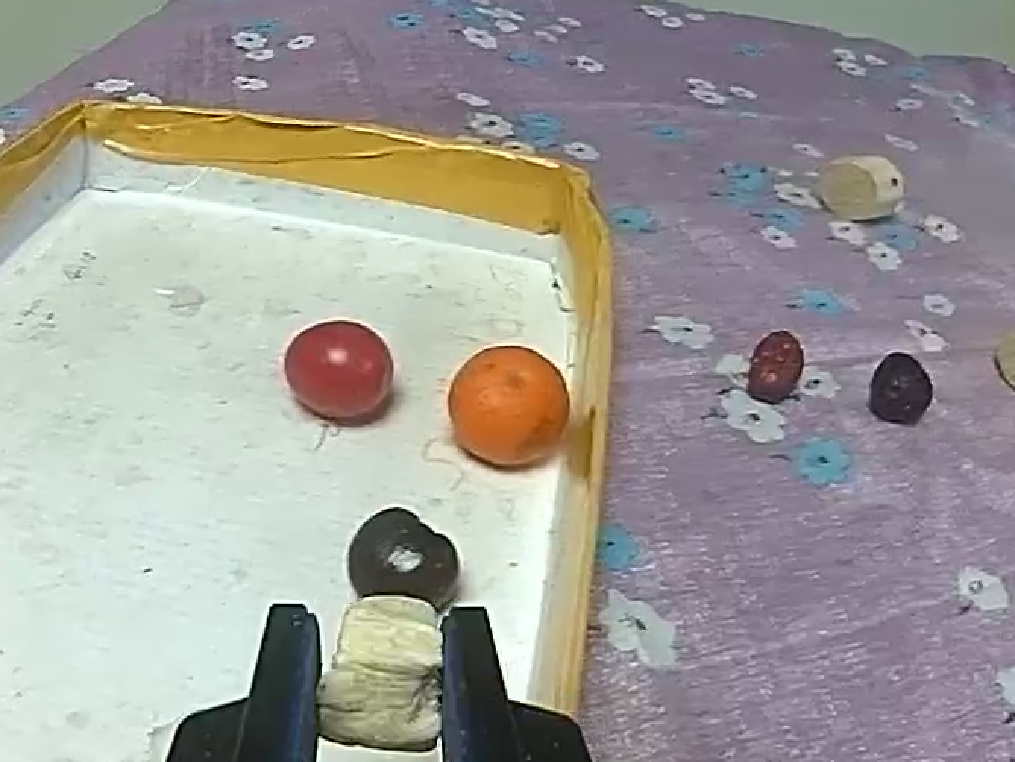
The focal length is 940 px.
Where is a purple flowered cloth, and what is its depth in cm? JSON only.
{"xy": [989, 654], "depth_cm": 21.4}
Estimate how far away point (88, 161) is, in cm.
38.0
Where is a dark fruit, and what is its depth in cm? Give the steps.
Location: (390, 559)
Edge pixels: (349, 547), (459, 563)
Size in pixels = √((459 - 349)² + (563 - 547)²) = 111 px
True size ≈ 2.6 cm
Depth = focal length × true size / size in pixels = 940 × 2.6 / 111 = 22.0 cm
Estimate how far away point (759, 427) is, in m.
0.291
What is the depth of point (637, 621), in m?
0.225
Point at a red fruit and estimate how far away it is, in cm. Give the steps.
Location: (340, 368)
Edge pixels: (284, 370), (392, 370)
Size in pixels = 392 - 284 = 108 px
True size ≈ 3.1 cm
Depth = focal length × true size / size in pixels = 940 × 3.1 / 108 = 27.0 cm
